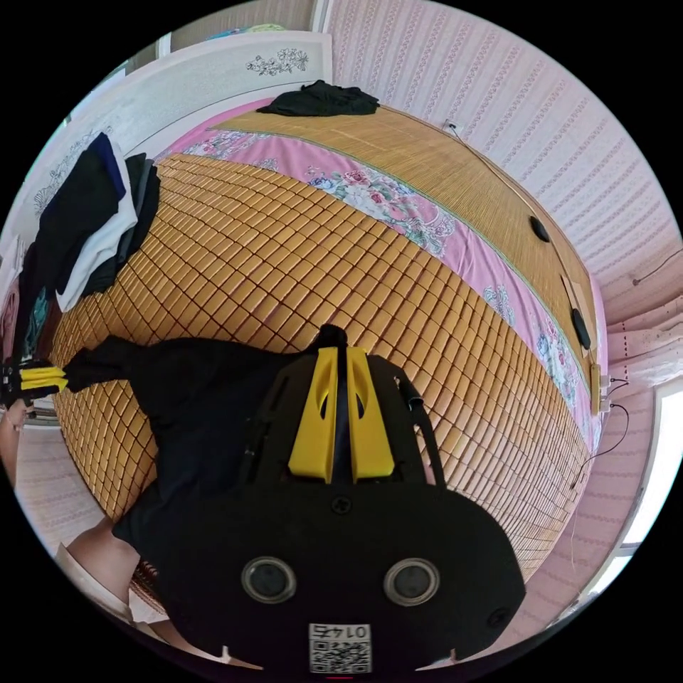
Q1. camera to the surface at (306, 222) distance pls
A1. 30.9cm

Q2. depth from camera for the surface at (499, 337)
A2. 31.8cm

Q3. Checking: how far is the surface at (434, 405) from my camera right now?
A3. 26.5cm

Q4. Give the depth of the surface at (493, 218) relative to the camera.
A4. 42.1cm

Q5. Depth reading at the surface at (319, 252)?
A5. 29.5cm

